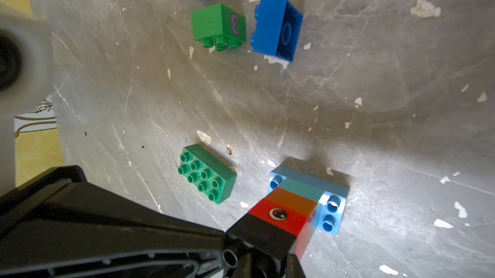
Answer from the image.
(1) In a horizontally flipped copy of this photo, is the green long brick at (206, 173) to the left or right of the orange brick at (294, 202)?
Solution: right
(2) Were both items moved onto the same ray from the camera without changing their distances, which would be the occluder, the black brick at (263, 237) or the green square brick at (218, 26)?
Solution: the black brick
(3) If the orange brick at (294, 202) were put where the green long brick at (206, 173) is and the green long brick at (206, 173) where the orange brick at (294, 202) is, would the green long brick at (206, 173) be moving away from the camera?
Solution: no
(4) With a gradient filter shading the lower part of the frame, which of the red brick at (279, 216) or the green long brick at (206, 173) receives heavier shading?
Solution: the red brick
